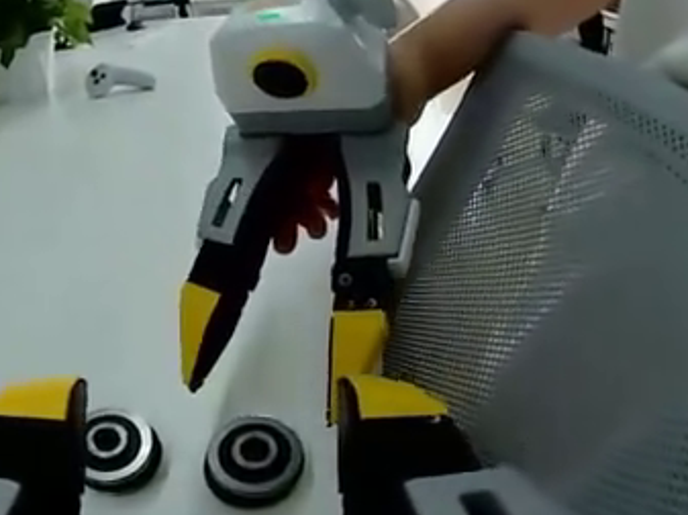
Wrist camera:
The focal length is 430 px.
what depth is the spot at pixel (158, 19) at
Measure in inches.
The camera is 65.4 inches from the spot at pixel (158, 19).
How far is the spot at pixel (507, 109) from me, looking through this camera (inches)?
9.8 inches from the camera.
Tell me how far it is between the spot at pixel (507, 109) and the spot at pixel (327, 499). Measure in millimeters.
I get 237 millimeters.
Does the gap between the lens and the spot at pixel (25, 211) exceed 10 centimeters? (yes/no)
Yes
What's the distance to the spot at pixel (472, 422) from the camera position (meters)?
The depth is 0.225 meters.
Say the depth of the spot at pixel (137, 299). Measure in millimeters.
Roughly 262 millimeters from the viewpoint.
